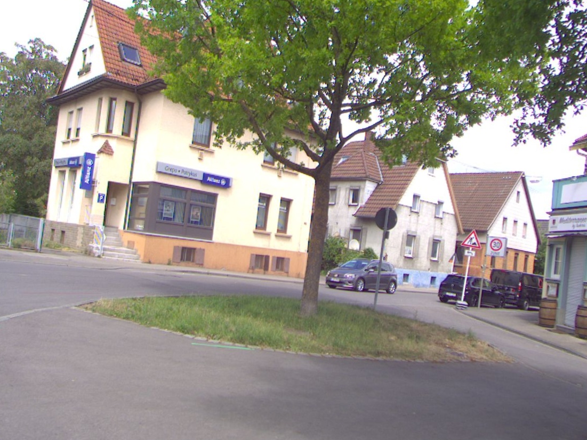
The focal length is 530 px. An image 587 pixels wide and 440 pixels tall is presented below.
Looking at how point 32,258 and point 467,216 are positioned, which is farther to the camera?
point 467,216

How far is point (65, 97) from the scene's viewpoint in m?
26.6

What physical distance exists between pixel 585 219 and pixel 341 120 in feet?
36.1

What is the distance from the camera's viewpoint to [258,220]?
27.3 meters

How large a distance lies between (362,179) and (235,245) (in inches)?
511

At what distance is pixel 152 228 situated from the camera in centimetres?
2278

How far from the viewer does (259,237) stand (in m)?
26.7

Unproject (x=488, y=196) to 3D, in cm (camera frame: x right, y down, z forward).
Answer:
(1664, -195, 4505)

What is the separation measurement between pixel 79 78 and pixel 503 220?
110 feet

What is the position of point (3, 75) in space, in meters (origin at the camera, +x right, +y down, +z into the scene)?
(-25.14, -12.08, 45.84)

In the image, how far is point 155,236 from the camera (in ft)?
74.7

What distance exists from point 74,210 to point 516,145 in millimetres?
22539

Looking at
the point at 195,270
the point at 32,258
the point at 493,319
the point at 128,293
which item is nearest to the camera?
the point at 128,293

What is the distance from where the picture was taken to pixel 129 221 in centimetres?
2422

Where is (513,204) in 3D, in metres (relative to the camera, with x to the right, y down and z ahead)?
(18.65, -1.28, 44.62)

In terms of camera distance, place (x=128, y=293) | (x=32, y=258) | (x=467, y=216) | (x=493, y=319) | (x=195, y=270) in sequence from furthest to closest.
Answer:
1. (x=467, y=216)
2. (x=195, y=270)
3. (x=493, y=319)
4. (x=32, y=258)
5. (x=128, y=293)

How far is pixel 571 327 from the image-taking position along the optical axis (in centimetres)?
1713

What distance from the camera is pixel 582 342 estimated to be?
50.5 feet

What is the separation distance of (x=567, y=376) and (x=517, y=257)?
38823mm

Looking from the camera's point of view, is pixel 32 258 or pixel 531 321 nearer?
pixel 32 258

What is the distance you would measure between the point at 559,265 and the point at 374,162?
2007cm

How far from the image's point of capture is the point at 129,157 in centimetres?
2423

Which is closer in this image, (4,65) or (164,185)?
(164,185)
